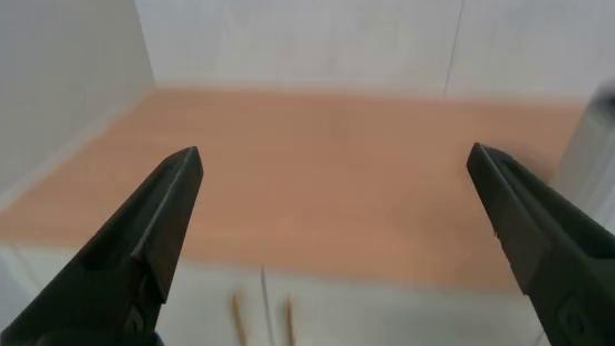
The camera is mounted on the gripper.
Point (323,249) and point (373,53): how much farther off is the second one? around 41.4 cm
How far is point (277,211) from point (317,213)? around 5.8 cm
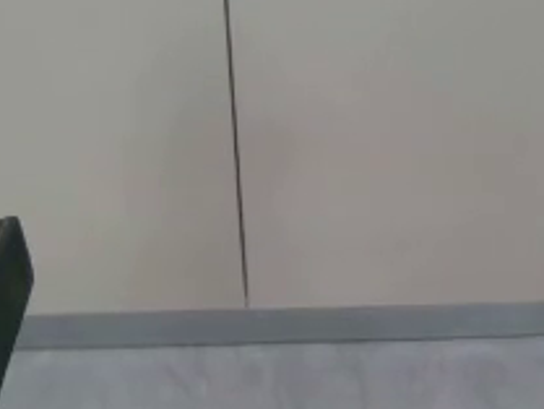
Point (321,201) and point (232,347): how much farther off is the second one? around 25.1 cm
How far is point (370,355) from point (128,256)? around 34.6 cm
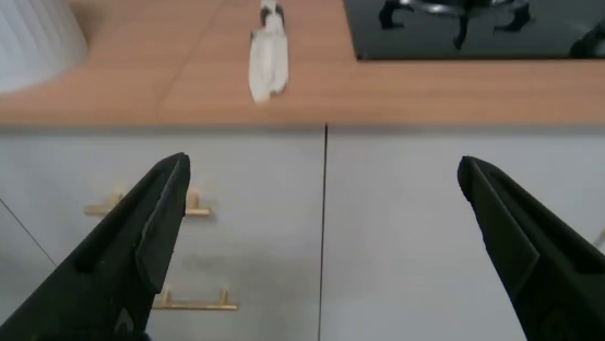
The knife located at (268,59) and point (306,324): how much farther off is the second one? around 35.5 cm
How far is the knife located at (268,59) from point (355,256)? around 30.1 cm
